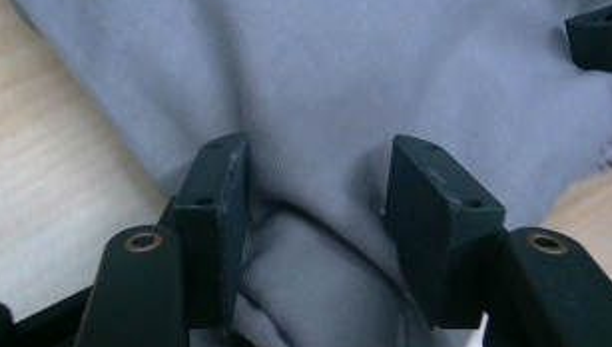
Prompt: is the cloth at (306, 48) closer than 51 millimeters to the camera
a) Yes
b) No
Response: b)

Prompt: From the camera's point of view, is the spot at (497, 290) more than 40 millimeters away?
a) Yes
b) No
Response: a)

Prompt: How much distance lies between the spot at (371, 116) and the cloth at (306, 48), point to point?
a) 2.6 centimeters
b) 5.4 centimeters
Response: a)

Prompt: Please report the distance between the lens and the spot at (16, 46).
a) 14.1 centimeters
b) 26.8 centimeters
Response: a)

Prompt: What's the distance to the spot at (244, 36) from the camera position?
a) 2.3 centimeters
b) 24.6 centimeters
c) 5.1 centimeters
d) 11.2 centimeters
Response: d)

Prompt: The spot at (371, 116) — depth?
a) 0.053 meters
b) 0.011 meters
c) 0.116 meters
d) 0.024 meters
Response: c)

